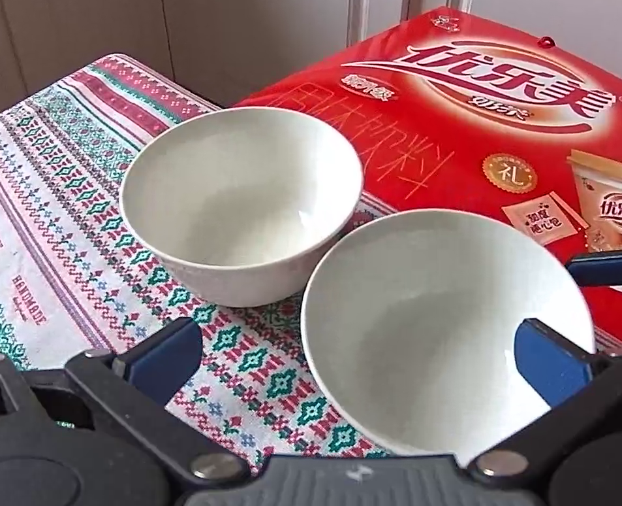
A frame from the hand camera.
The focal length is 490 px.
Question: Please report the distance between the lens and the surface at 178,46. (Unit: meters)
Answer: 1.092

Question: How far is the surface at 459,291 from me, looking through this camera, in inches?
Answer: 8.4

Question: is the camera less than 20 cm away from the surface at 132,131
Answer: nope

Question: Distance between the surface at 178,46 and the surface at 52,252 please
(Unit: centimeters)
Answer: 98.7

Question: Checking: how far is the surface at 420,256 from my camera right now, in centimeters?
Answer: 20.8

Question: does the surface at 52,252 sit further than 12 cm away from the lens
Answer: yep

